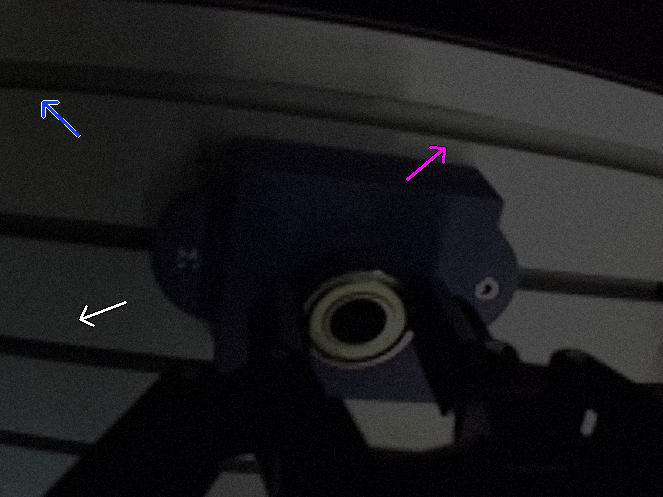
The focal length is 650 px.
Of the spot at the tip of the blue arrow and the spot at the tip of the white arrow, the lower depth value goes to the spot at the tip of the blue arrow.
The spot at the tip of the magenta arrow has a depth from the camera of 20 centimeters.
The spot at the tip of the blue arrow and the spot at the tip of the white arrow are 8 centimeters apart.
